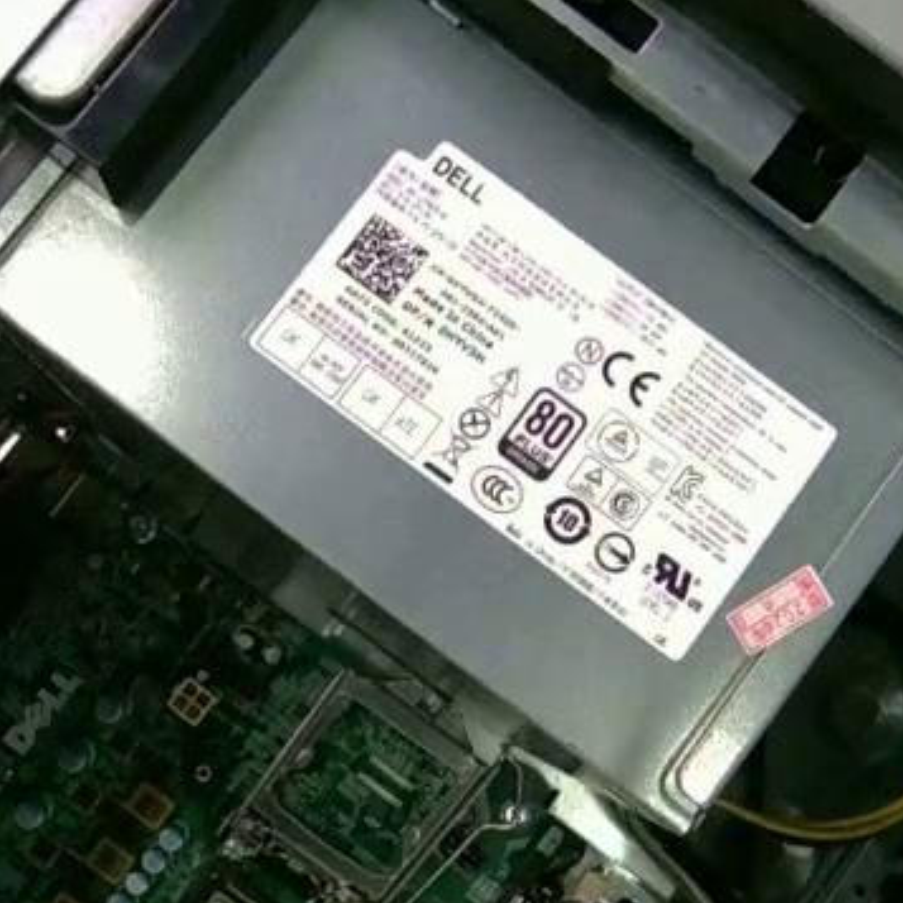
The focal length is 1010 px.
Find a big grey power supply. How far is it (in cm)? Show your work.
Pixel: (514, 438)
Endpoints: (210, 134), (839, 615)
Size in pixels = √((839 − 210)² + (615 − 134)²) = 792 px
Real size ≈ 11.7 cm
Depth = focal length × real size ÷ size in pixels = 1010 × 11.7 ÷ 792 = 14.9 cm
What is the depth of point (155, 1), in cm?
13.7
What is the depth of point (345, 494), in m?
0.146
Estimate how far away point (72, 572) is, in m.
0.285
